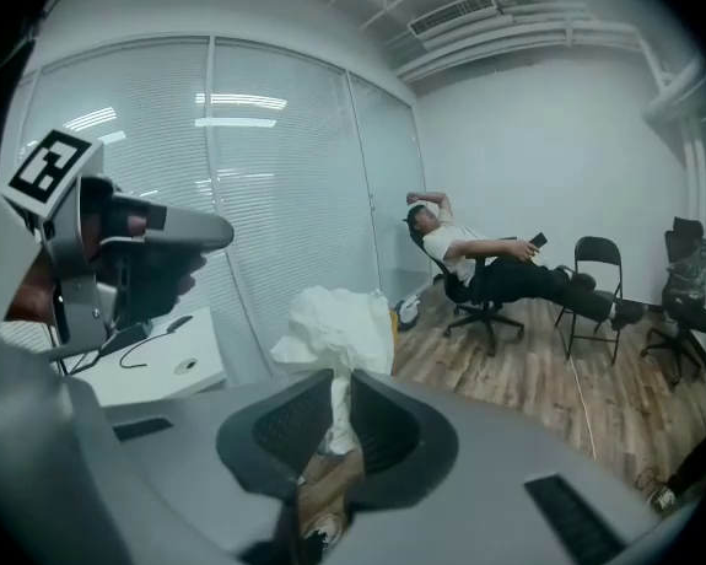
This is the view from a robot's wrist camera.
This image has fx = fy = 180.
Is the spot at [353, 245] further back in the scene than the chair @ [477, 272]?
yes
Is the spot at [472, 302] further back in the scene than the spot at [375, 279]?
no
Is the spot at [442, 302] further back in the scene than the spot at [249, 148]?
yes
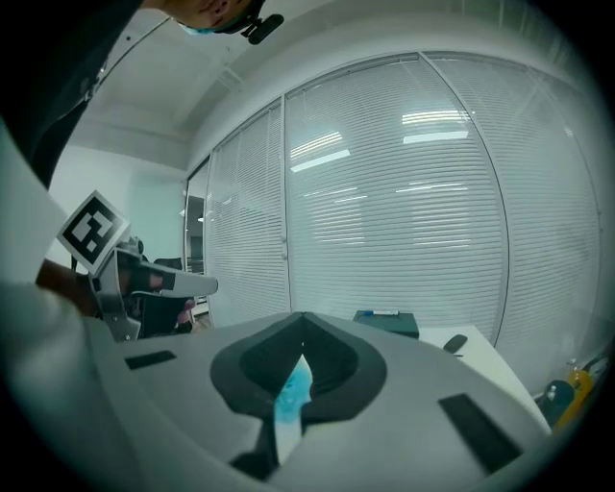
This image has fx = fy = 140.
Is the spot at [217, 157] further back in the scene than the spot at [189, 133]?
no
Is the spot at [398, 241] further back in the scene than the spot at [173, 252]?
no
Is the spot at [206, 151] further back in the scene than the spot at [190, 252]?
no
